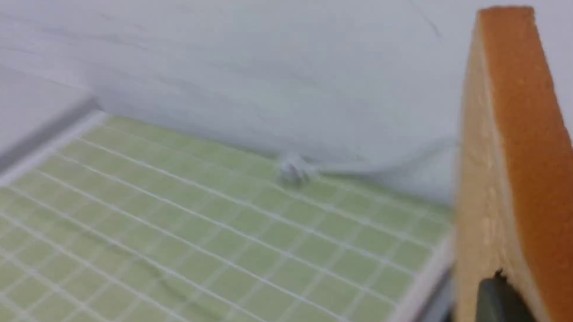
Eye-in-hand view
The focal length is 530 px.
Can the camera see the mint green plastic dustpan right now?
No

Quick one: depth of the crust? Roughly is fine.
Roughly 0.10 m.

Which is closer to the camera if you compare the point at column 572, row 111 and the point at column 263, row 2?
Looks like the point at column 572, row 111.

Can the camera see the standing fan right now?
No

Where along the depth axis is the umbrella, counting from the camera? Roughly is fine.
This photo doesn't show any umbrella.

